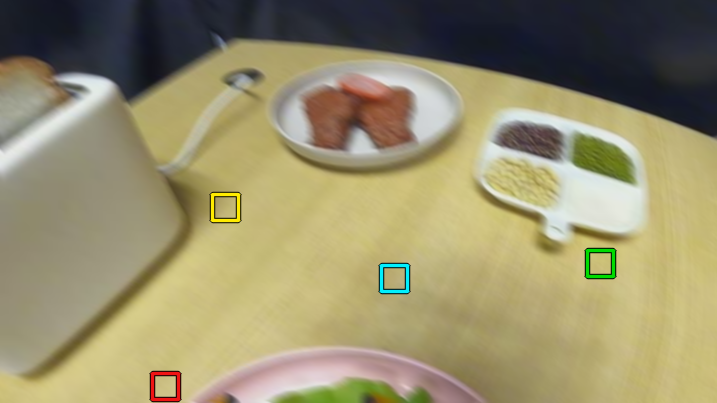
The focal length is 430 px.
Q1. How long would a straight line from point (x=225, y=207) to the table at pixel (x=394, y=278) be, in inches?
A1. 6.9in.

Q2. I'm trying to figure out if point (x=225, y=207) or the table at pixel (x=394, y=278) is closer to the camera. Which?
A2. The table at pixel (x=394, y=278).

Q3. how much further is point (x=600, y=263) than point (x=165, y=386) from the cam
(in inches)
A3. 2.0in.

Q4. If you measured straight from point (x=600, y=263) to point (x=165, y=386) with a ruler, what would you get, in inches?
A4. 13.3in.

